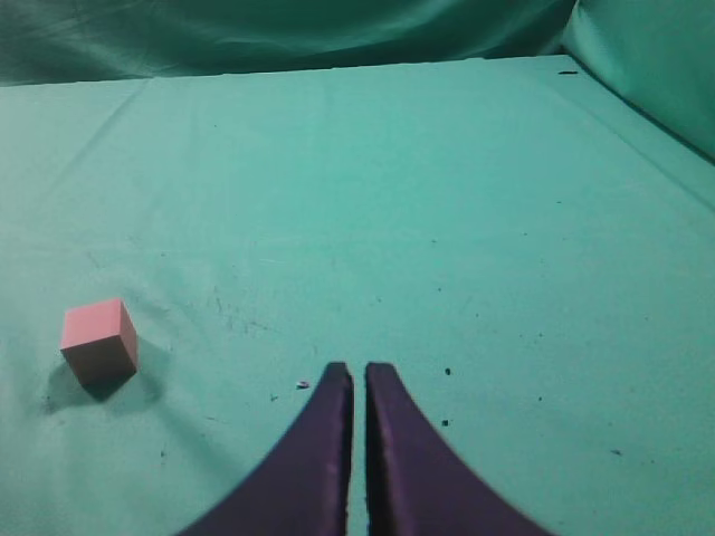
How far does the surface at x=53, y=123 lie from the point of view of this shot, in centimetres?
60.3 centimetres
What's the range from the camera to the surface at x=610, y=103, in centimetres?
54.8 centimetres
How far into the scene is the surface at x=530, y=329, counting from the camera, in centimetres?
31.1 centimetres
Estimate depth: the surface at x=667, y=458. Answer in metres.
0.245 metres
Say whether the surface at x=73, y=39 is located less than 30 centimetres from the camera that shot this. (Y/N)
N
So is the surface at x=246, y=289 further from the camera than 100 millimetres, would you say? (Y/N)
Y
